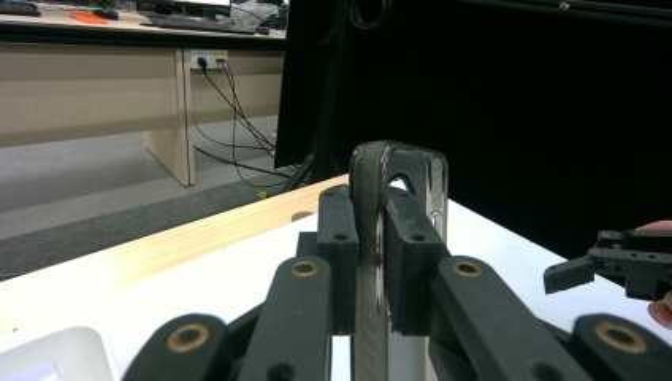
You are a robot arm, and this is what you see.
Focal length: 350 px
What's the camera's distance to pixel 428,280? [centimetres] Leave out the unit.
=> 8
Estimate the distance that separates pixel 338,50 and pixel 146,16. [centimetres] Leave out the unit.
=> 88
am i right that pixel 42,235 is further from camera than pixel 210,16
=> nope
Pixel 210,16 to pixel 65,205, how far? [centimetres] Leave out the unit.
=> 114
